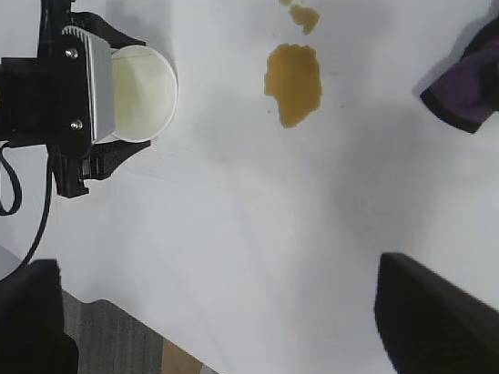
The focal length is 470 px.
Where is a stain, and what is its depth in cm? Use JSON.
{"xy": [293, 69], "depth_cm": 35.8}
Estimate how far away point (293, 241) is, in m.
0.361
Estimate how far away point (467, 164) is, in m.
0.283
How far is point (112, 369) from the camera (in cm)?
172.9
